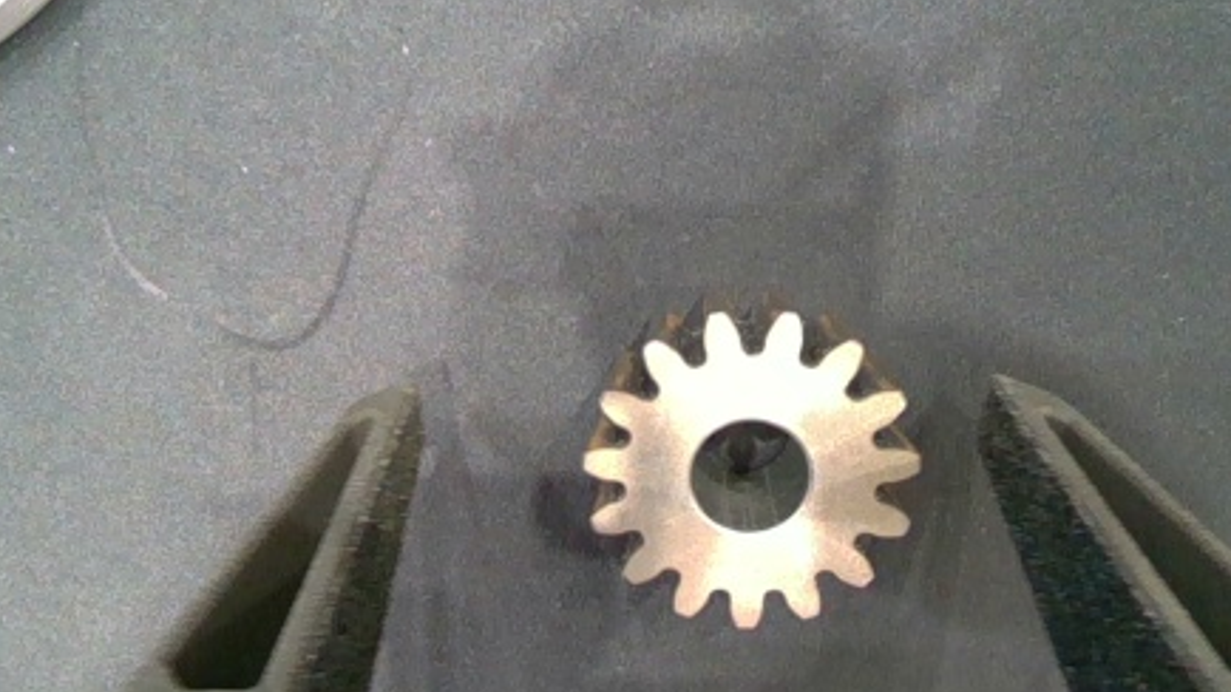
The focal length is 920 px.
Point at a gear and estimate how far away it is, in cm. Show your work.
Pixel: (747, 460)
Edges: (600, 430), (881, 497)
Span in the image = √((881 - 600)² + (497 - 430)²) = 289 px
Real span ≈ 3.6 cm
Distance = focal length · real span / span in the image = 920 · 3.6 / 289 = 11.5 cm
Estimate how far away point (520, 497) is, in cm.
14.6
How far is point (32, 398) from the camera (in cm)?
14.7
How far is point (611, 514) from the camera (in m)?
0.115
